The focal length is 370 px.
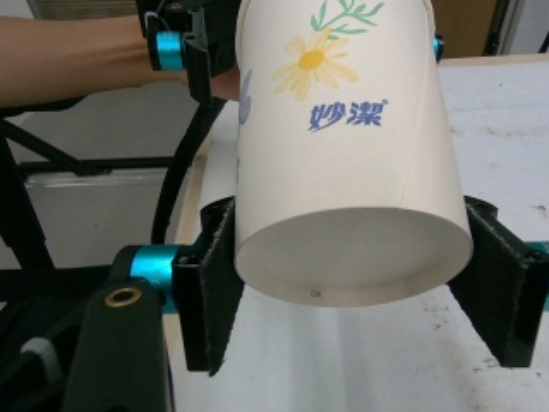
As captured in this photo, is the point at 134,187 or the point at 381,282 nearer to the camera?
the point at 381,282

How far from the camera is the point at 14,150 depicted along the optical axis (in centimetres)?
160.1

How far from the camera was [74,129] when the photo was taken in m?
1.80

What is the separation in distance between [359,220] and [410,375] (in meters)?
0.15

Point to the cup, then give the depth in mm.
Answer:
(345, 162), 62 mm

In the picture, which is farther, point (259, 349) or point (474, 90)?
point (474, 90)

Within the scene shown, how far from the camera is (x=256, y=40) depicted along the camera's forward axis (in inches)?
3.26

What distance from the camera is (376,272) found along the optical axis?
0.08 m

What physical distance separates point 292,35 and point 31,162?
173.7cm

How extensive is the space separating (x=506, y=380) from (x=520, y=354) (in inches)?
5.18

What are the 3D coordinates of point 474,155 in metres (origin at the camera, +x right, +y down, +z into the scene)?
(0.182, -0.046, 0.325)

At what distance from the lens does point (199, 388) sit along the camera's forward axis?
0.607ft

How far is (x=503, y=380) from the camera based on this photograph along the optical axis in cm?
17.2

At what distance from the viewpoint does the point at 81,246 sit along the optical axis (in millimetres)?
1196

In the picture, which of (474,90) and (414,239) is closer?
(414,239)

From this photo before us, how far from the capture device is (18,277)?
0.52m

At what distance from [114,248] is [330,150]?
1230mm

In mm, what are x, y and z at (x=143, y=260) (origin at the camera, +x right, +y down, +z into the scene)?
(-26, 11, 76)
